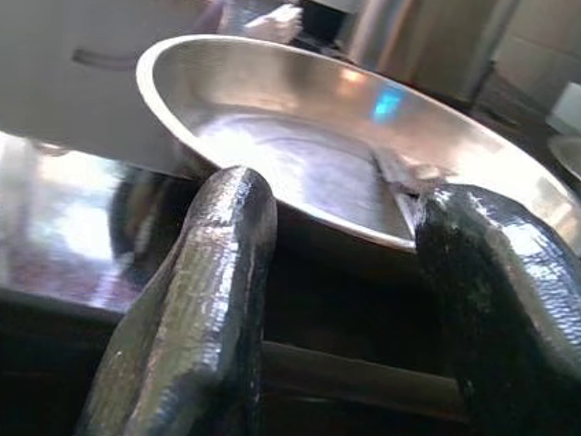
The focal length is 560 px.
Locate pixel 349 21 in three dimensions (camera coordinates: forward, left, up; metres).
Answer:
(0.454, -0.050, 0.167)

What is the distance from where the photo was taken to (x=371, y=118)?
294 millimetres

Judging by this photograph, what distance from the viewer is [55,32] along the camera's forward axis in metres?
0.572

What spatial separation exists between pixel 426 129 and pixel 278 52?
0.293 feet

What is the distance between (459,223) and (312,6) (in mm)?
486

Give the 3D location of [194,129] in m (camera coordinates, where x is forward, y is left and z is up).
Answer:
(0.223, 0.040, 0.037)

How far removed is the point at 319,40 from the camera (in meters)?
0.488

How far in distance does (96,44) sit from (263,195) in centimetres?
56.4

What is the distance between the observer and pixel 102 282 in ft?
0.471

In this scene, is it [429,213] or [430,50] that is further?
[430,50]

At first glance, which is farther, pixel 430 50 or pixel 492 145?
pixel 430 50

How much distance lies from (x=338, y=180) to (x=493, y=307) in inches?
6.88

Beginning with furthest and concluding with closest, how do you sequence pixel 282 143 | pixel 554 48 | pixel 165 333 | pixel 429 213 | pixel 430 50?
pixel 554 48
pixel 430 50
pixel 282 143
pixel 429 213
pixel 165 333

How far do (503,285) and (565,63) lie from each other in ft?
2.370

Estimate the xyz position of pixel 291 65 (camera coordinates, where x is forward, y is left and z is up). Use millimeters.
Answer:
(289, -1, 82)

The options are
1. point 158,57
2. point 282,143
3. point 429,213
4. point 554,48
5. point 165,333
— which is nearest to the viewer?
point 165,333

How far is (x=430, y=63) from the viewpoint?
421mm

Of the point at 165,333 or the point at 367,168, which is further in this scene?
the point at 367,168

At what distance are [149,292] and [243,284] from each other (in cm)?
1.2

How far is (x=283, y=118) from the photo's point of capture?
0.918 ft

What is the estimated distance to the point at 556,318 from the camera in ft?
0.208

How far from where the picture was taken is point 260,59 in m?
0.279

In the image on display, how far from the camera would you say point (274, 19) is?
0.416 metres
